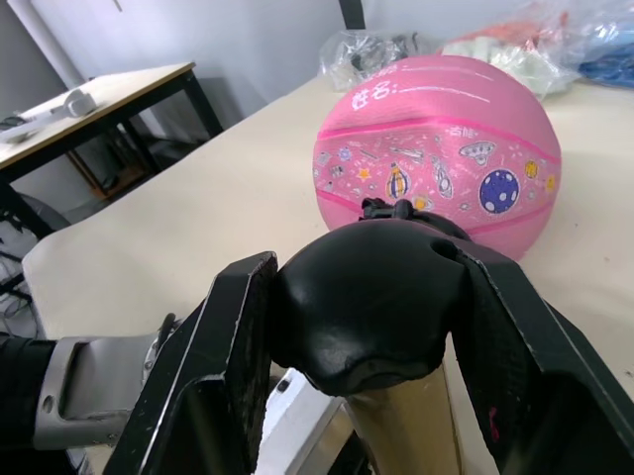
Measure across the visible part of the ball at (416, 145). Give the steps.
Physical size ≈ 16.8 cm
Endpoints: (320, 130), (560, 169)
Apparent size = √((560 - 320)² + (169 - 130)²) = 243 px
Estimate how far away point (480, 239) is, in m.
0.24
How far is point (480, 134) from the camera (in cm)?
22.4
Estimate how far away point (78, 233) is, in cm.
67.7
